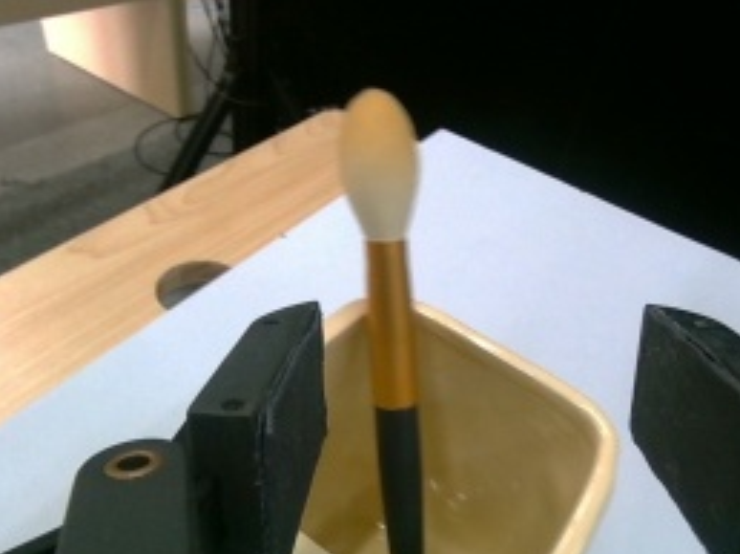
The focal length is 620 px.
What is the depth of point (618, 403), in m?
0.32
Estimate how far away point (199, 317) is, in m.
0.31
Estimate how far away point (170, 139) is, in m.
1.63
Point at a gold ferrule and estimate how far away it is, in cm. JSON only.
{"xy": [391, 311], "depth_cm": 16.7}
